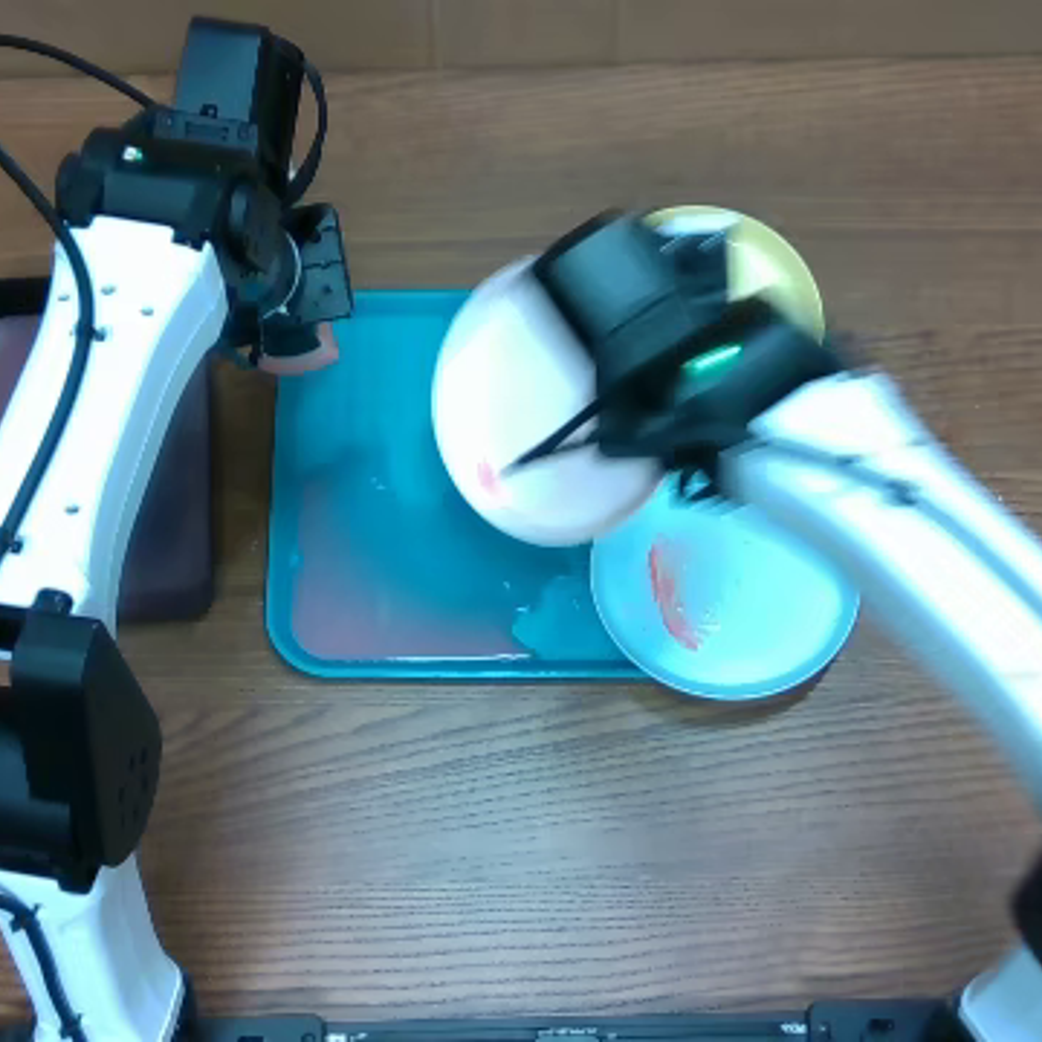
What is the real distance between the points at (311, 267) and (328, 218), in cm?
2.9
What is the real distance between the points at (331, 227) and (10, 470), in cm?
30.5
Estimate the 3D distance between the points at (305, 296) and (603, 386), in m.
0.174
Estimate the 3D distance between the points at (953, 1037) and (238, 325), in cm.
54.7
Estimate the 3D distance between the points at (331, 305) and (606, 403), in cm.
16.3
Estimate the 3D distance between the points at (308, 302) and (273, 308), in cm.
3.3
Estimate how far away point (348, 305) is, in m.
0.739
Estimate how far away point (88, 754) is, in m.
0.462
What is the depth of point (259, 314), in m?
0.708
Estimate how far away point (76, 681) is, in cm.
44.4
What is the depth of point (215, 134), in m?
0.619
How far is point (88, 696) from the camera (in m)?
0.449
